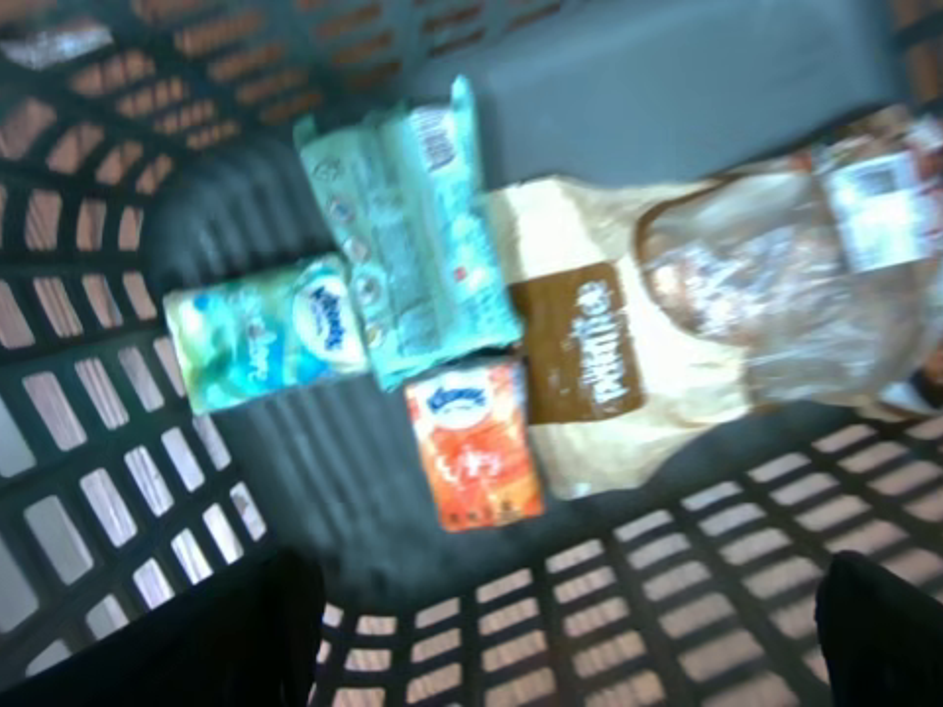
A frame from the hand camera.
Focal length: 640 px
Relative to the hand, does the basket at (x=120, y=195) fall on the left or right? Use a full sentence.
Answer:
The lateral correction needed for the basket at (x=120, y=195) is to the left.
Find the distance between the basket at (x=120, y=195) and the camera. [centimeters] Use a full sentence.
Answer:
The basket at (x=120, y=195) has a depth from the camera of 24.6cm.
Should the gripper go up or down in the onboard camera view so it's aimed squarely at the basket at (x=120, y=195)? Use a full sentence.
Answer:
In the camera picture, the jaws need to travel toward the basket at (x=120, y=195) by going up.
